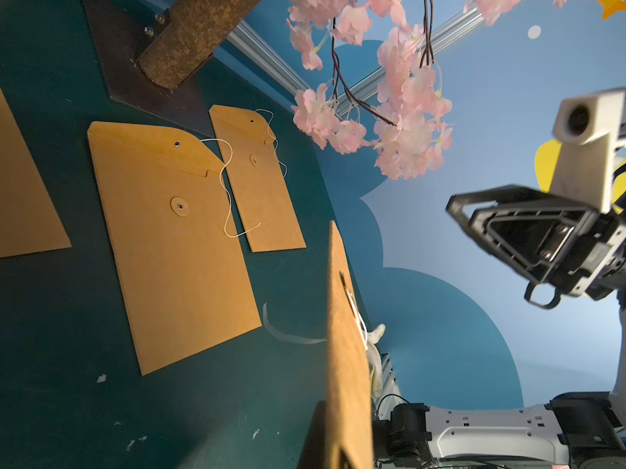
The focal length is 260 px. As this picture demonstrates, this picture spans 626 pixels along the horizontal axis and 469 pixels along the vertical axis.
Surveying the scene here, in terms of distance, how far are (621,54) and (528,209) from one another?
0.653 m

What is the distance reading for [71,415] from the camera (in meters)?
0.202

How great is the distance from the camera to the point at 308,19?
1.033 feet

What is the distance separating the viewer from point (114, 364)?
9.22 inches

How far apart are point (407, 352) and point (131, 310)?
0.731 m

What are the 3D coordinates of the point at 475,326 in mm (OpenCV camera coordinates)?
(443, 237, 669)

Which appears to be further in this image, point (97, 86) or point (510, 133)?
point (510, 133)

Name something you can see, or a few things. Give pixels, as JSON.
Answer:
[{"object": "bag", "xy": [347, 357]}]

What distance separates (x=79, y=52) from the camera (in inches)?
12.30

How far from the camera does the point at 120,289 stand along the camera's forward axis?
0.853ft

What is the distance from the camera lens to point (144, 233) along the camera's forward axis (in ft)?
0.967

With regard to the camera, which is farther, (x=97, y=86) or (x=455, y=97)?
(x=455, y=97)

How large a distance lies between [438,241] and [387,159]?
462 millimetres

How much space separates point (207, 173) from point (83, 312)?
221 millimetres

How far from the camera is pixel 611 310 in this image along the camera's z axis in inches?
21.03

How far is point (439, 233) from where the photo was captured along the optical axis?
70.5cm

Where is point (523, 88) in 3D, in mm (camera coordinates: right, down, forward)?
(495, -317, 606)

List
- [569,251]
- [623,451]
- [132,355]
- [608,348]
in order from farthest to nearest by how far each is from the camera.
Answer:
1. [608,348]
2. [623,451]
3. [132,355]
4. [569,251]
